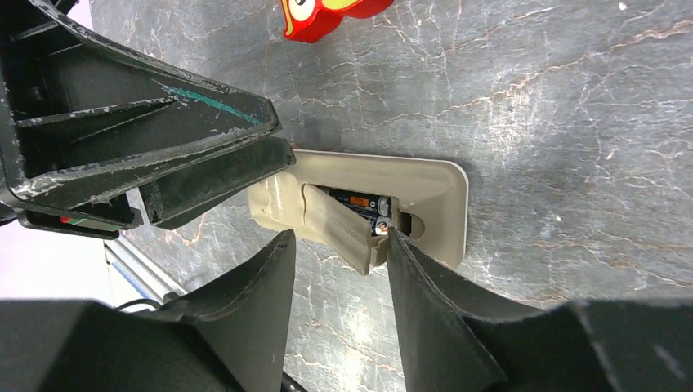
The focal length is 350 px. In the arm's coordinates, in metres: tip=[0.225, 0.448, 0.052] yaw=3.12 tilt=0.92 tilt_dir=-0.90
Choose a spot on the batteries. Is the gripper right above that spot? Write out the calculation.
Batteries: at (364, 207)
Spot straight below the gripper: (346, 235)
Offset right in the picture ≈ 0.000 m
Offset up in the picture ≈ 0.010 m
Picture right, in the arm's axes = (cos(yaw), sin(yaw)) = (cos(3.12), sin(3.12)) = (-1.000, 0.022)
Picture up, in the arm's axes = (-sin(yaw), cos(yaw)) = (-0.022, -1.000)
Move = offset right × picture right + offset up × picture up = 0.000 × (-1.000, 0.022) + 0.010 × (-0.022, -1.000) = (0.000, -0.010) m
Goal = tip + move = (0.225, 0.448) + (0.000, -0.010) = (0.225, 0.438) m
Length of the move = √(0.000² + (-0.010)²) = 0.010 m
Lined up (within 0.02 m)? 0.010 < 0.02, so yes
